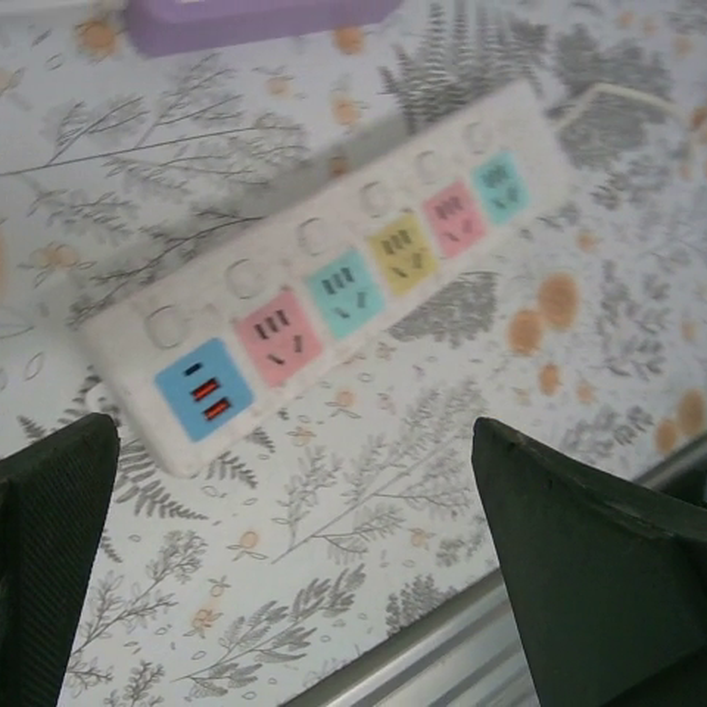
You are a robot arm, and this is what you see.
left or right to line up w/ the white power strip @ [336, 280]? right
